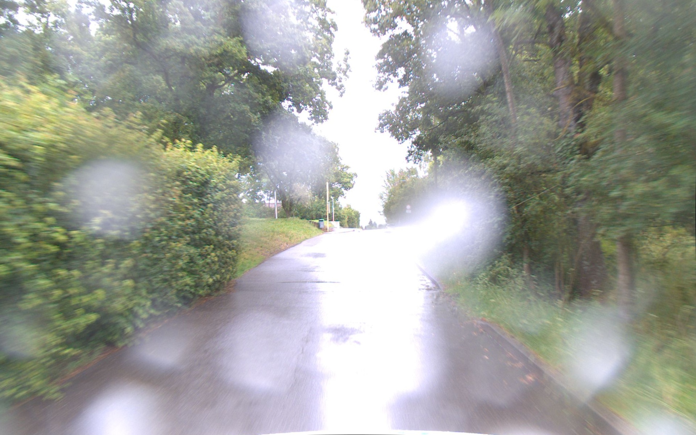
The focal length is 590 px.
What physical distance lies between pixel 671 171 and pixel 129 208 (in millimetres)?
6024

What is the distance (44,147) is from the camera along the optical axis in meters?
4.68

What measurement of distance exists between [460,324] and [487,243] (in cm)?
308

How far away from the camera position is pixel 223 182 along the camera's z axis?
1107cm

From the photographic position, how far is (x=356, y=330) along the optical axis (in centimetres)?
776

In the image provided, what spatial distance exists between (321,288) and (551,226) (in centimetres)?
467

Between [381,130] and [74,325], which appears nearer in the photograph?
[74,325]

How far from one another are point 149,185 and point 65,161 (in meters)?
1.74

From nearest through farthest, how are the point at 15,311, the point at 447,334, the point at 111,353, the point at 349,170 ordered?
the point at 15,311
the point at 111,353
the point at 447,334
the point at 349,170

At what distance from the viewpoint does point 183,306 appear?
917cm

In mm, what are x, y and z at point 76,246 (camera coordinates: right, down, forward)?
(-2543, 284, 5374)

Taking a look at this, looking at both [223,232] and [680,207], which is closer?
[680,207]

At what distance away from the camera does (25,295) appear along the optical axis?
15.2 ft

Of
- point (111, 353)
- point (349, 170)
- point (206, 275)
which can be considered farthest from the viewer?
point (349, 170)

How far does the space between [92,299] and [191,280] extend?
273 cm

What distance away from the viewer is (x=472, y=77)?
16.5 m

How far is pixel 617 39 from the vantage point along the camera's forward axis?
609cm

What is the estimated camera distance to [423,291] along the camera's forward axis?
11688mm

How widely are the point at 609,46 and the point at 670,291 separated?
286 centimetres

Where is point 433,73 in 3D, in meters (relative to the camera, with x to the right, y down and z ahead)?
(1.94, -3.28, 14.34)

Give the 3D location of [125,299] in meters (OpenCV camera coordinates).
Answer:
(-2.35, 0.84, 6.04)

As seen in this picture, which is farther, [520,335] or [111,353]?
[520,335]

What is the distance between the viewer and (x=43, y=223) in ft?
15.3
